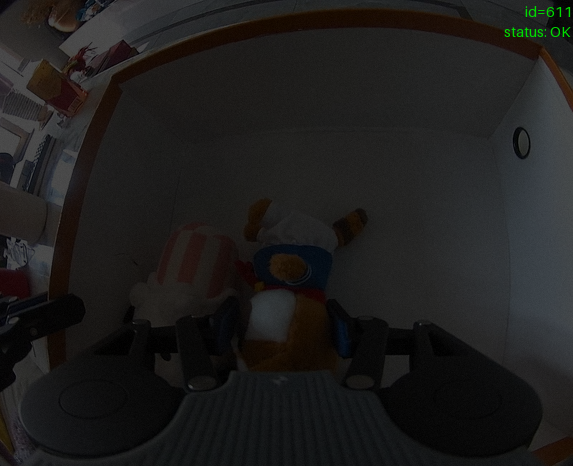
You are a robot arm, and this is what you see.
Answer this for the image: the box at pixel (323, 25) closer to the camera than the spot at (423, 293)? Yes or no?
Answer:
yes
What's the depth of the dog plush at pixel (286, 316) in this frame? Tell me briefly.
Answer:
Roughly 4 in.
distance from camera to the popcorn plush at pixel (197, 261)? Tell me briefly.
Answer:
Roughly 6 in from the viewpoint.
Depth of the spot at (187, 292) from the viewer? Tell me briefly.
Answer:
It's about 6 in away.
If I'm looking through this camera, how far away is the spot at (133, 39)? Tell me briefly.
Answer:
Roughly 46 in from the viewpoint.
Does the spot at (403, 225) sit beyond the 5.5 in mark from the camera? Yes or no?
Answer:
yes
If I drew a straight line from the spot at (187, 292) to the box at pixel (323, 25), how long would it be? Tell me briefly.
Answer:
Straight line: 6 in.
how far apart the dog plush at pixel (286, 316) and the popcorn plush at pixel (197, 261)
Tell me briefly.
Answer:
Close to 3 in.
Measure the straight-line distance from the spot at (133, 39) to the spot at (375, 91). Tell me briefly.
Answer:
The distance is about 76 in.
